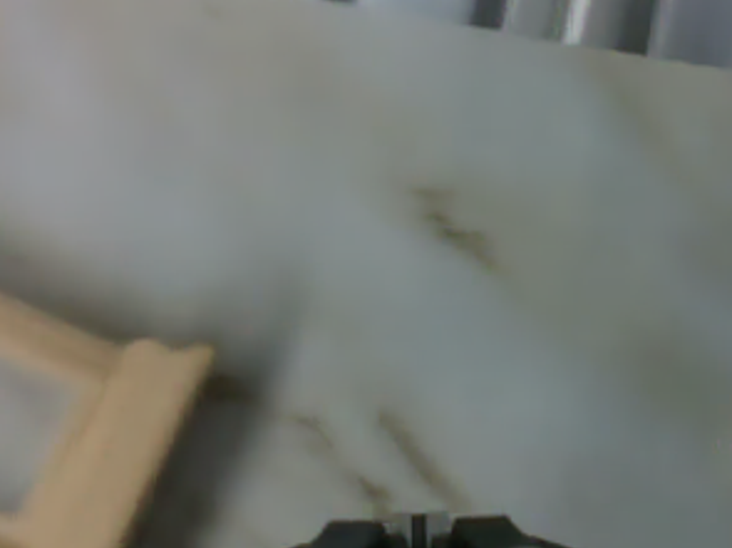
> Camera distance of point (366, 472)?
31.2cm.
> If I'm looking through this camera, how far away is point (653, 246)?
That's 29.7cm.
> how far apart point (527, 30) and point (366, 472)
Roughly 12.8cm.
